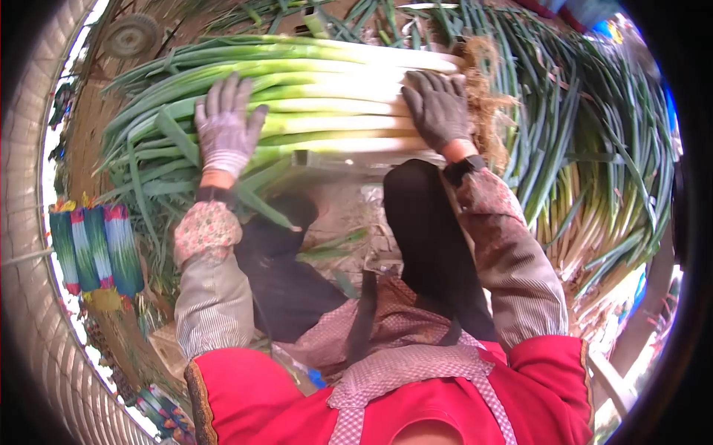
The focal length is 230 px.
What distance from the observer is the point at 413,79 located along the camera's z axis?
1.050 ft

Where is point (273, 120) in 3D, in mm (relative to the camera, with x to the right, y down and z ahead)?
(-110, -150, 335)

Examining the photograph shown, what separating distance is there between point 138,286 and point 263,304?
1.735 m

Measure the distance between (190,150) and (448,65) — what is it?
1.647 feet

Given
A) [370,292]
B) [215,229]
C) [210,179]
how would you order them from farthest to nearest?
1. [370,292]
2. [210,179]
3. [215,229]

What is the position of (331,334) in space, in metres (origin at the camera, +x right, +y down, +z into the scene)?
(-0.016, 0.206, 0.350)

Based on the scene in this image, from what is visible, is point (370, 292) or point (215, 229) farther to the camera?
point (370, 292)

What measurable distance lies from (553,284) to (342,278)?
693 millimetres

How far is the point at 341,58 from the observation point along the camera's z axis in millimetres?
354

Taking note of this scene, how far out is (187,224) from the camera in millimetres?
250

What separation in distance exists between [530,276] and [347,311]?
0.977ft

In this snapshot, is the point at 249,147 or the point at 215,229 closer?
the point at 215,229

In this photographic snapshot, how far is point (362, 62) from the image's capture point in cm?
36.0

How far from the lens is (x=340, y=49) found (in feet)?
1.153

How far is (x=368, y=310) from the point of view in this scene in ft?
1.292

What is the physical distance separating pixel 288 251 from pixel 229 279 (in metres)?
0.184

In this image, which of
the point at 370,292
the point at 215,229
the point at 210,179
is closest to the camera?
the point at 215,229

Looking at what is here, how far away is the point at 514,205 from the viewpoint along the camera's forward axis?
247 mm

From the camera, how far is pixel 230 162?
30.3 cm

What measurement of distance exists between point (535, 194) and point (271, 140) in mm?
749

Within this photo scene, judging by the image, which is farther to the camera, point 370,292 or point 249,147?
point 370,292

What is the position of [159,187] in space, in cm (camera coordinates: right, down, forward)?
(-37.5, -5.3, 35.7)

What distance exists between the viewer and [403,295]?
389 mm
